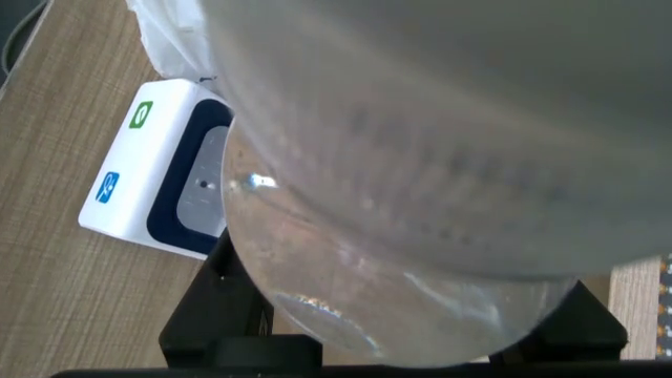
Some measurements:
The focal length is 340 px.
- What's the camera depth reading for point (78, 51)? Tell me briefly.
- The range from the camera to point (78, 51) is 212 millimeters.
- I want to know how far point (60, 347) is from the camera. Tell me briefly.
- Point (60, 347) has a depth from the camera of 208 millimeters.
- So is point (61, 222) further from the camera than 100 millimeters, would you say?
- Yes
- Judging from the image, how far is point (166, 213) from point (60, 347)? Tell me briefly.
- Measured in 3D, the distance from point (166, 213) to point (60, 347) is 104 millimeters.
